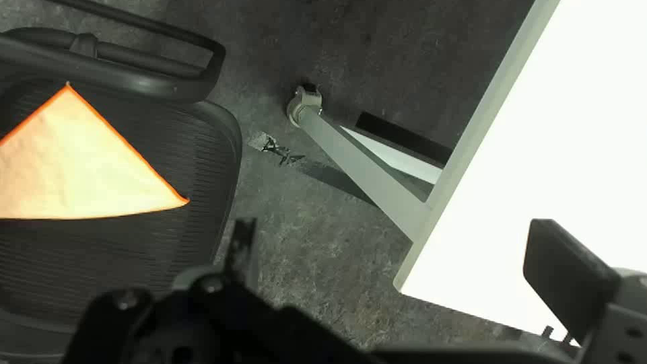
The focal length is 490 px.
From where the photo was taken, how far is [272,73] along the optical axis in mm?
1260

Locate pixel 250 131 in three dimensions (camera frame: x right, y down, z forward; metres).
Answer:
(-0.193, -0.134, 1.294)

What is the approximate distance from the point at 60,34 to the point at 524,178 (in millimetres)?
641

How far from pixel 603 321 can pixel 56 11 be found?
127.6cm

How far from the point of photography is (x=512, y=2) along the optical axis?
1381 millimetres

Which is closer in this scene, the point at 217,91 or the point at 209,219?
the point at 209,219

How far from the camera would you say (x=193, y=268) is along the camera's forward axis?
911 millimetres

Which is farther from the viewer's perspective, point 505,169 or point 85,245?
point 85,245

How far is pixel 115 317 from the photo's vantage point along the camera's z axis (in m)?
0.100

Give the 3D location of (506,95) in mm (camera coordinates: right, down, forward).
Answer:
(199, -95, 552)

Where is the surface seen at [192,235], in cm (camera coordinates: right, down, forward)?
(-23.9, 9.7, 88.9)

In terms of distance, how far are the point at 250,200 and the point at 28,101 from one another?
2.258 ft

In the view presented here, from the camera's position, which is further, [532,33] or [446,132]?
[446,132]

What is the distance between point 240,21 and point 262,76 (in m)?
0.143

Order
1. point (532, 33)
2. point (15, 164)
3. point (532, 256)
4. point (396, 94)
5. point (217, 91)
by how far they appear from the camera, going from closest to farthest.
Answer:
point (532, 256), point (532, 33), point (15, 164), point (217, 91), point (396, 94)

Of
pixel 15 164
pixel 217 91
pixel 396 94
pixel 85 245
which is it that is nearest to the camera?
pixel 15 164

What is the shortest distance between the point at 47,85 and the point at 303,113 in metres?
0.581

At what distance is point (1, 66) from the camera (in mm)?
730

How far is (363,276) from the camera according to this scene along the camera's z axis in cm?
153.3

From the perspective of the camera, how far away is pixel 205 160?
84.1cm

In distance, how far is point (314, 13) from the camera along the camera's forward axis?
1.239m

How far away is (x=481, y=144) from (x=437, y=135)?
2.984 feet

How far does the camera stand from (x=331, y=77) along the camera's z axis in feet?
4.282
